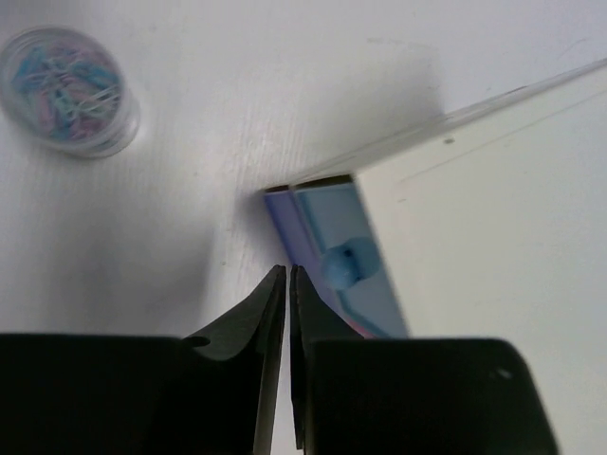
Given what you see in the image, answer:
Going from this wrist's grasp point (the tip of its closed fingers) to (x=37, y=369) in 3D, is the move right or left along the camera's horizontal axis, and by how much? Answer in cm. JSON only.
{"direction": "left", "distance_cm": 1.7}

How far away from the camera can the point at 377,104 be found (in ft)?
0.952

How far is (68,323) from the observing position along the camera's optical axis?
23.8 cm

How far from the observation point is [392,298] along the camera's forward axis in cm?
13.3

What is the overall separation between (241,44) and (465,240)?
0.211 m

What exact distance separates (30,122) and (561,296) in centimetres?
25.7

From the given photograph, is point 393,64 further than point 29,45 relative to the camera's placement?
Yes

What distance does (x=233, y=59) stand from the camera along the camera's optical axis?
0.256 m

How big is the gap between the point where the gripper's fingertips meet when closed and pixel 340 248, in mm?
27

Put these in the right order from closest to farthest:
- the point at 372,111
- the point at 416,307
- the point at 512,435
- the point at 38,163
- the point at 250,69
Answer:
1. the point at 512,435
2. the point at 416,307
3. the point at 38,163
4. the point at 250,69
5. the point at 372,111

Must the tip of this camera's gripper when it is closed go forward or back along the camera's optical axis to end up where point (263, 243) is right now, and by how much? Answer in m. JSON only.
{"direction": "forward", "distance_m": 0.122}

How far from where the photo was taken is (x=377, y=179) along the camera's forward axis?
118 millimetres

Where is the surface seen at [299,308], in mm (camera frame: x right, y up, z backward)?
(-1, -20, -98)

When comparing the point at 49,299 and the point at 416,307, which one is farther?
the point at 49,299

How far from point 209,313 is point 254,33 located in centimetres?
20.0

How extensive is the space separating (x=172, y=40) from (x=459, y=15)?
232 mm

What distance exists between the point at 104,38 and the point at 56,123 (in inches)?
3.12

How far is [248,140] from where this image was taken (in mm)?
263

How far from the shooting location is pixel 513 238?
0.136 m

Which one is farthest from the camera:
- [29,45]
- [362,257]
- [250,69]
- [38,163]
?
[250,69]

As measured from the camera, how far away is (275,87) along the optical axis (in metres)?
0.266

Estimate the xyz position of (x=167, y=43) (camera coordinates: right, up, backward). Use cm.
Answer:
(-9.0, 12.6, -24.3)

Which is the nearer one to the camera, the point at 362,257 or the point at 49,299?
the point at 362,257

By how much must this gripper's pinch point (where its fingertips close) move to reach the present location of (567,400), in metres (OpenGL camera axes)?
(0.114, -0.052, -0.001)

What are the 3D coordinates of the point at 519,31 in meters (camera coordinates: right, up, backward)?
(0.191, 0.179, -0.325)

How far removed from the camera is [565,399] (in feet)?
0.492

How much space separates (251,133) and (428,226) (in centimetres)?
17.4
